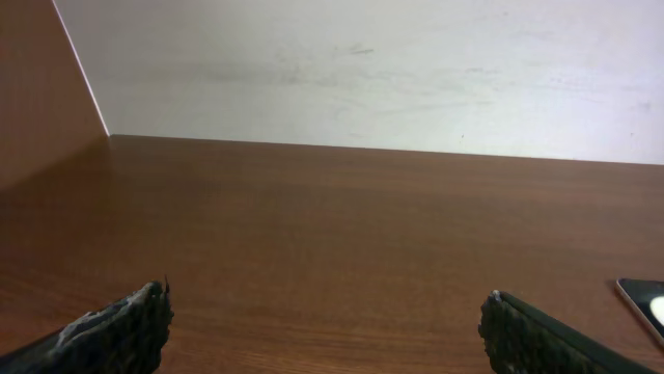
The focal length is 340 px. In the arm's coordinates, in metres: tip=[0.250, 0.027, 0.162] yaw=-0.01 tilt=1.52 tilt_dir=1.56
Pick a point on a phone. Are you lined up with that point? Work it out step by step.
Phone: pixel (641, 292)
Going straight down, the gripper lands: below the picture
Gap right in the picture ≈ 0.294 m
Gap up in the picture ≈ 0.165 m
Picture right, in the arm's axes = (cos(yaw), sin(yaw)) = (cos(-0.01), sin(-0.01)) = (1.000, -0.010)
Picture up, in the arm's axes = (-sin(yaw), cos(yaw)) = (0.010, 1.000)
Move = gap right × picture right + gap up × picture up = 0.294 × (1.000, -0.010) + 0.165 × (0.010, 1.000) = (0.296, 0.162) m
Target = tip + move = (0.250, 0.027) + (0.296, 0.162) = (0.546, 0.189) m
Length of the move = √(0.296² + 0.162²) = 0.337 m
Lined up (within 0.02 m)? 0.337 ≥ 0.02, so no
